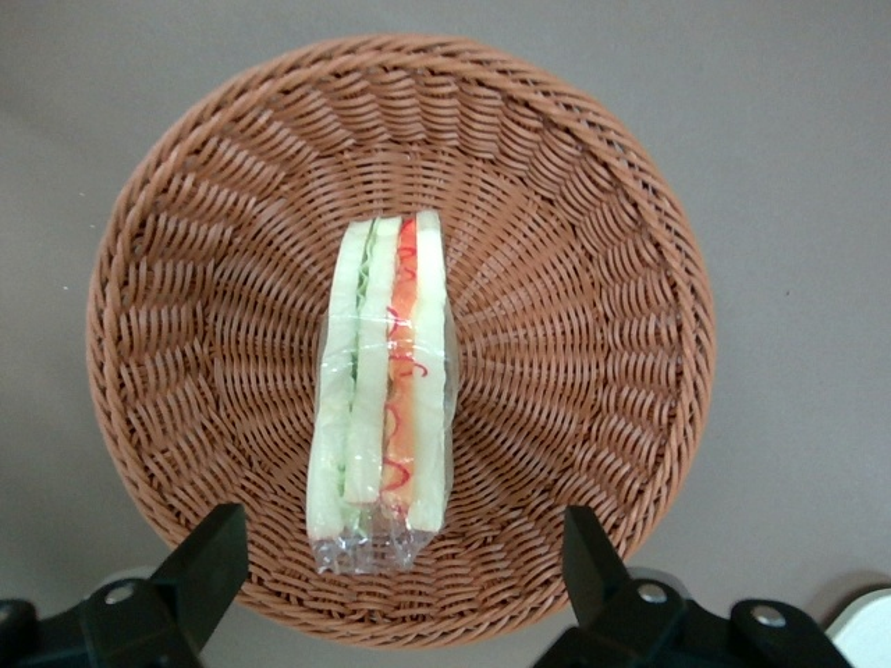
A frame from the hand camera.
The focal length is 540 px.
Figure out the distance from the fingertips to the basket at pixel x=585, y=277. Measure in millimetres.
173 millimetres.
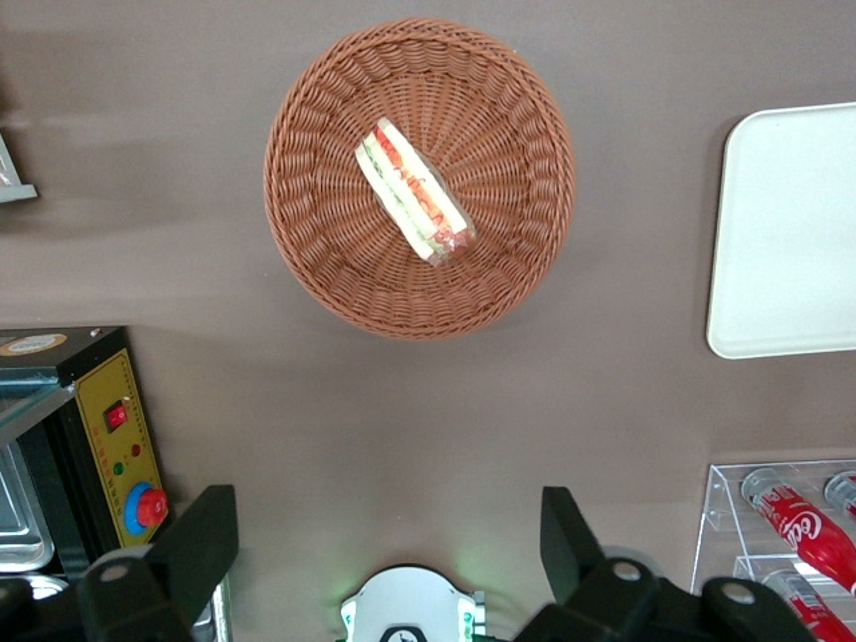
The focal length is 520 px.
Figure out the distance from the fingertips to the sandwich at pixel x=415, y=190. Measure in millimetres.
329 millimetres.
